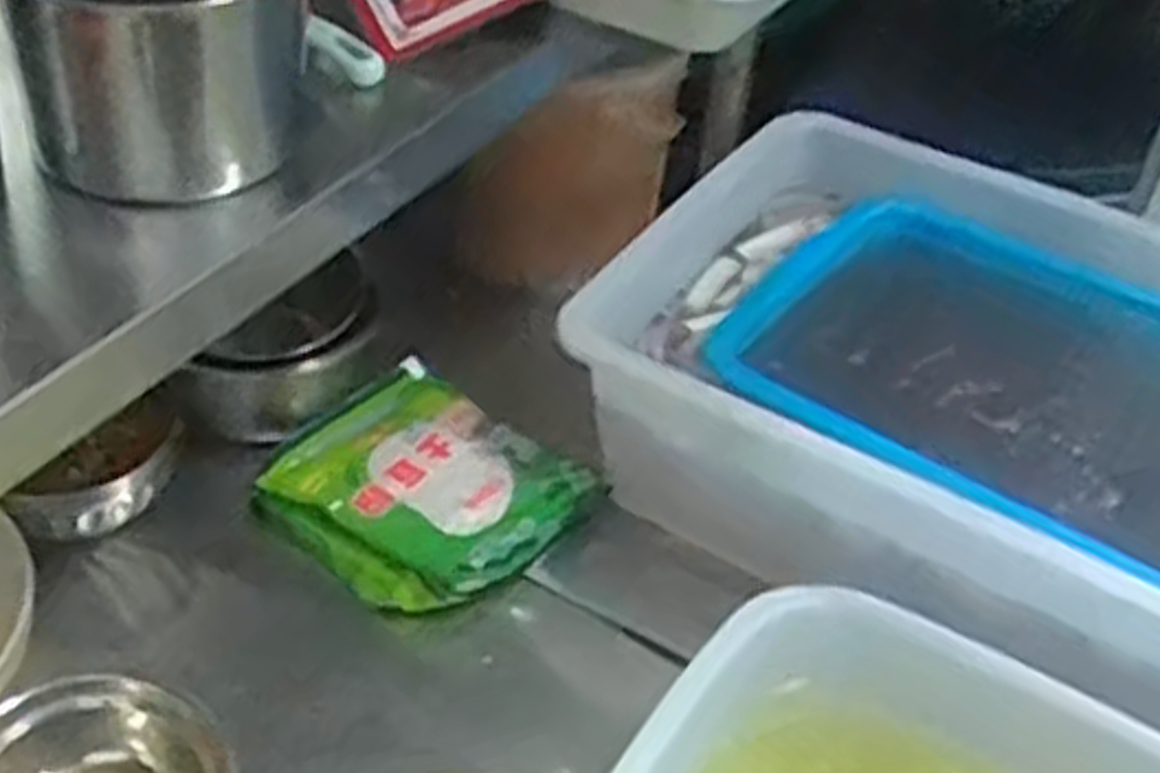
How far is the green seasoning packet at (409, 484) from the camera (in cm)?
96.8
